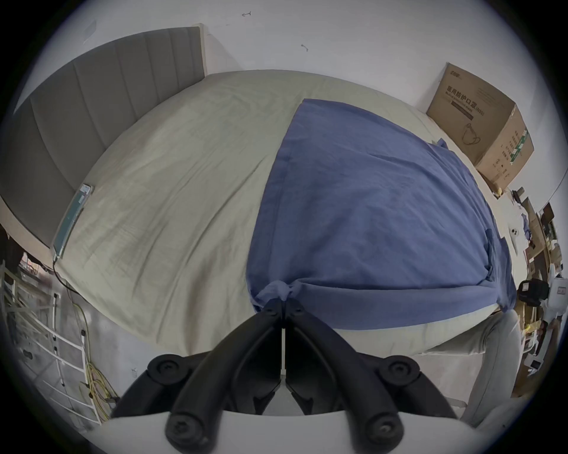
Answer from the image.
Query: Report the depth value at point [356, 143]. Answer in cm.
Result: Roughly 27.4 centimetres.
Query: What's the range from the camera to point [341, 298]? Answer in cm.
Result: Depth: 14.5 centimetres.
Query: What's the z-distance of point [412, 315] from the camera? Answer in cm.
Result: Approximately 13.6 centimetres.
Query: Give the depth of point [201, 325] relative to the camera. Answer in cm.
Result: Maybe 12.0 centimetres.
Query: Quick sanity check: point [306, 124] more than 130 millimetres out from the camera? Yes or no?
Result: yes
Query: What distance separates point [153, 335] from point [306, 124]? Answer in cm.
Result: About 39.2 centimetres, straight-line.
